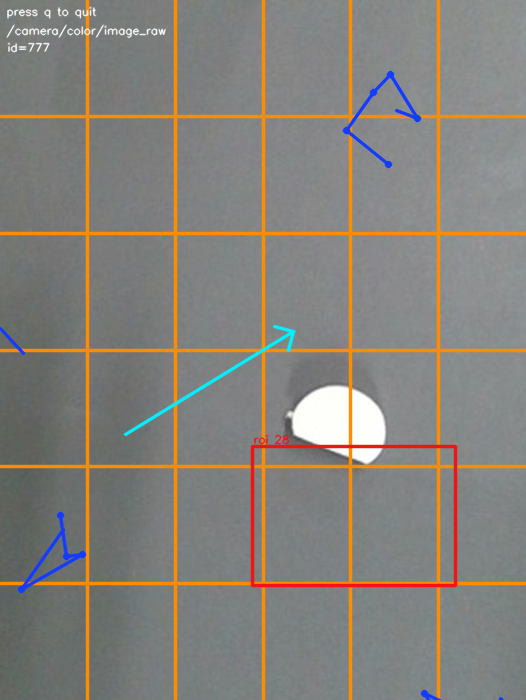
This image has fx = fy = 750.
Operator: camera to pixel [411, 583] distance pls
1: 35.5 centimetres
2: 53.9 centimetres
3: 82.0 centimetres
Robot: 2
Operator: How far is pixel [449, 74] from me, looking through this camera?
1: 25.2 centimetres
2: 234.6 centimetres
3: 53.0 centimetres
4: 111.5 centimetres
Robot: 3
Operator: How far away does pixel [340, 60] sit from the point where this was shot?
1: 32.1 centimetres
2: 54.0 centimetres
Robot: 2
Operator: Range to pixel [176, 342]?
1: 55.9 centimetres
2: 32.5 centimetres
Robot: 1
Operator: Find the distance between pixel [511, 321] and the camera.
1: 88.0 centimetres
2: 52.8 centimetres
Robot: 2
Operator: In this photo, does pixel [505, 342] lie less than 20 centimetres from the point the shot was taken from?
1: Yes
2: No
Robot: 2
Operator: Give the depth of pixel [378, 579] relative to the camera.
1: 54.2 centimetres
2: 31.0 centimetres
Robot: 1
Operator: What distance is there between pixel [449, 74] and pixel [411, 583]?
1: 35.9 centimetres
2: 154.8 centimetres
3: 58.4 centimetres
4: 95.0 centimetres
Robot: 1
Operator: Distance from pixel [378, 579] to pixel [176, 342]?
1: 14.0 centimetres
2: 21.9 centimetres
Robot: 2
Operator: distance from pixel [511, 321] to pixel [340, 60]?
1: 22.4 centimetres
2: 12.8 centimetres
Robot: 1
